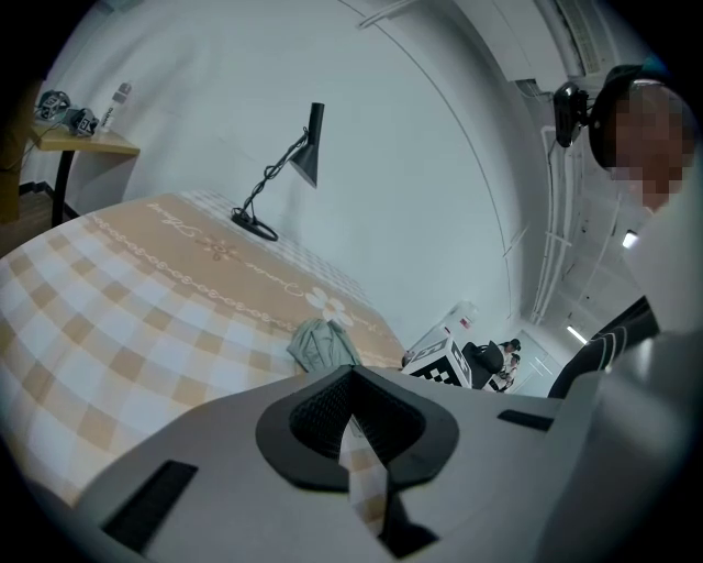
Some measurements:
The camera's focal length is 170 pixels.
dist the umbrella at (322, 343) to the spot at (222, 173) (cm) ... 93.5
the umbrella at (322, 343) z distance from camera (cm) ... 25.4
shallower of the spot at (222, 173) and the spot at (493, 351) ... spot at (222, 173)
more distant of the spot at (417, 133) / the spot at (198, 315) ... spot at (417, 133)
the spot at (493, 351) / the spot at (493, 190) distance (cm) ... 128.5
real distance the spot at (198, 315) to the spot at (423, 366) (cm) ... 30.9
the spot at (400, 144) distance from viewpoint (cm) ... 77.1
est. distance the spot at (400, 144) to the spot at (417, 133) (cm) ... 15.0
